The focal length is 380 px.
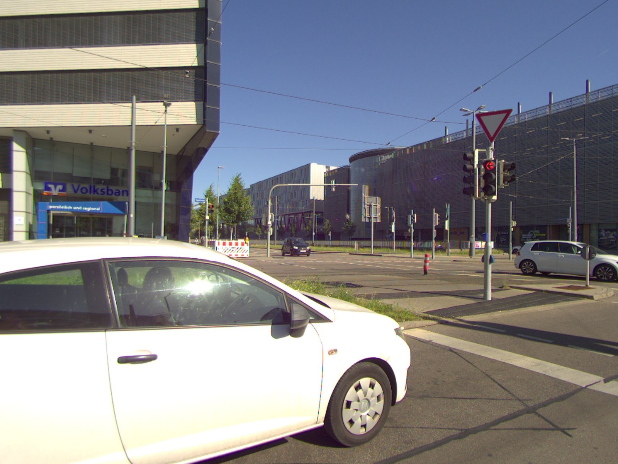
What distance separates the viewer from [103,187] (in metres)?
30.8

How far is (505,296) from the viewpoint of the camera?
354 inches

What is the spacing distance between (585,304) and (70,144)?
3405 centimetres

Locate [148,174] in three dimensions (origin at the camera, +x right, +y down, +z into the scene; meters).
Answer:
(-15.54, -5.35, 36.71)

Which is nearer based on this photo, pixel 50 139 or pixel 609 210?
pixel 50 139

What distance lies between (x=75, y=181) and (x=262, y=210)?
15.3m

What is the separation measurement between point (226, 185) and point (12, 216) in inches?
638

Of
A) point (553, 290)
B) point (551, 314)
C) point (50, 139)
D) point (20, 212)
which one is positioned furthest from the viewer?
point (50, 139)

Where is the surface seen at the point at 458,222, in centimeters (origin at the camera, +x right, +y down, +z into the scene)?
(3019, -184, 7741)

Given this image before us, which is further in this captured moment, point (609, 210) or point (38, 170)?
point (609, 210)

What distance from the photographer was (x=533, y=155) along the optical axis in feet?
214

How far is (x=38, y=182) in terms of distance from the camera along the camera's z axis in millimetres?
28968

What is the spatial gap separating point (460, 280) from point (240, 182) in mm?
27626

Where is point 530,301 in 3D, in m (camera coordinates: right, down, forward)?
(4.94, 1.49, 8.52)

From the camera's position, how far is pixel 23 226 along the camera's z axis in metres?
27.0

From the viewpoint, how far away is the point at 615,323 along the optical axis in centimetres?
667

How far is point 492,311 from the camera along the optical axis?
7463 millimetres

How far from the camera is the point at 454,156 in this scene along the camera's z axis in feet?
257

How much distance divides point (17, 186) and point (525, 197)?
6968 centimetres

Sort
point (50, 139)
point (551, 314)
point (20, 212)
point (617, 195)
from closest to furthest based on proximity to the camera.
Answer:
point (551, 314), point (20, 212), point (50, 139), point (617, 195)

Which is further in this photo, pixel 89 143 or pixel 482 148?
pixel 89 143

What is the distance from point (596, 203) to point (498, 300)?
2420 inches

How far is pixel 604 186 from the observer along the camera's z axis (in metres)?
55.4
